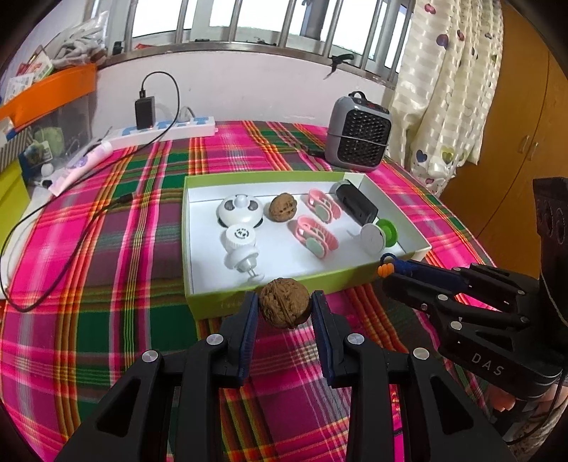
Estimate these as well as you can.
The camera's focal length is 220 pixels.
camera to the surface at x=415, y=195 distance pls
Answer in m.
Approx. 0.371m.
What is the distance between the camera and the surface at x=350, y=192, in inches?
Approx. 10.3in.
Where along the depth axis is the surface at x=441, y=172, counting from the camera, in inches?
Approx. 26.9in.
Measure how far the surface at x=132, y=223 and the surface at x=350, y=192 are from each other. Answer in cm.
Approx. 26.1cm.
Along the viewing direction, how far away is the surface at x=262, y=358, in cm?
Approx. 13.6cm.
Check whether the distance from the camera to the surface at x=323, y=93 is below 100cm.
Yep.
